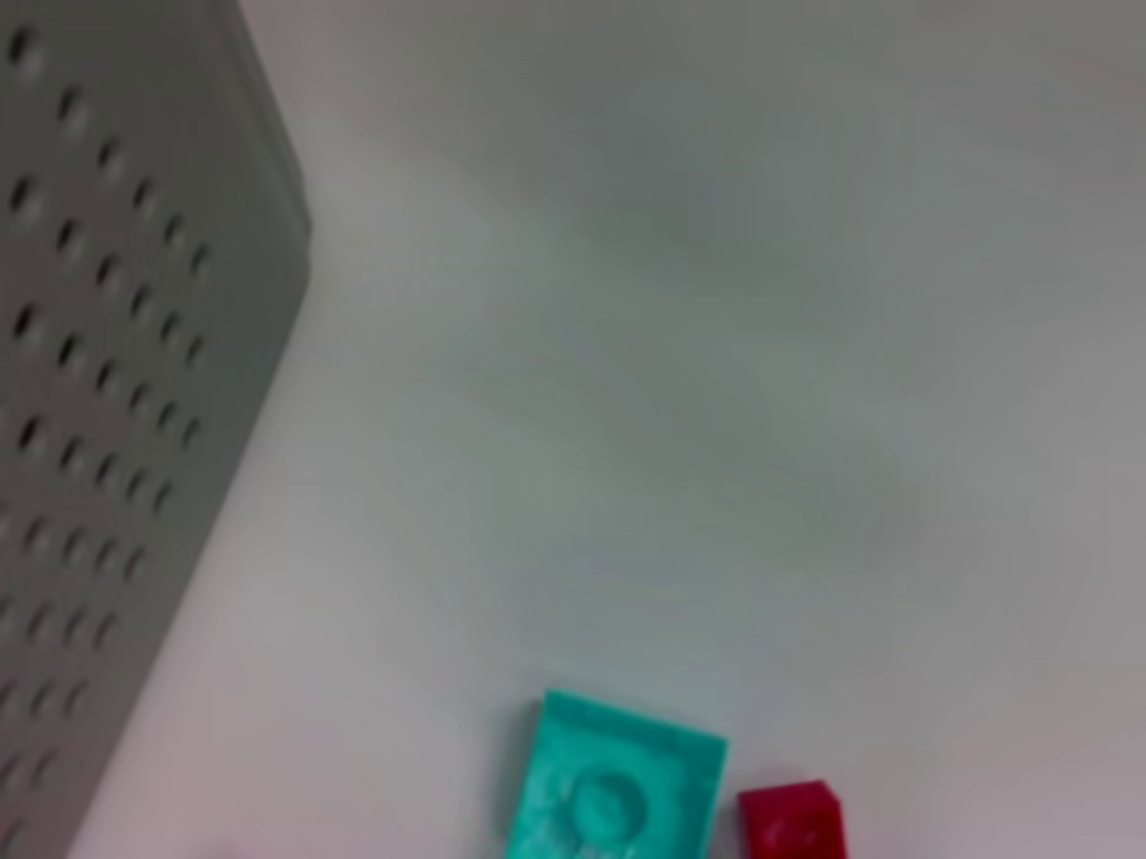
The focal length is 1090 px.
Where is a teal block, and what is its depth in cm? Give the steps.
Pixel: (611, 799)
Opposite edges: (525, 773), (713, 810)
Size in the image = √((713 - 525)² + (810 - 773)²) = 192 px
Real size ≈ 3.1 cm
Depth = focal length × real size / size in the image = 1090 × 3.1 / 192 = 17.6 cm
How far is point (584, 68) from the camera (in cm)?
21.5
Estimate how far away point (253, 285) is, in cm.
16.9
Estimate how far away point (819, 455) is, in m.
0.20
